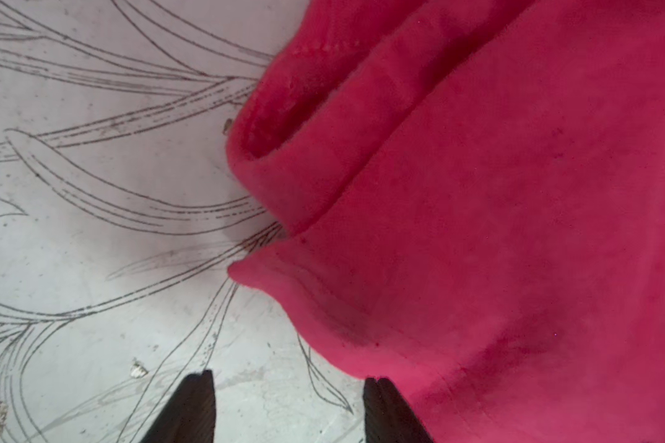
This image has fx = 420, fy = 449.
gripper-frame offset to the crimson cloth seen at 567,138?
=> 6.2 centimeters to the right; 5.1 centimeters up; 2.4 centimeters forward
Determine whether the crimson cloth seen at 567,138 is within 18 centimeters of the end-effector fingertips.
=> yep
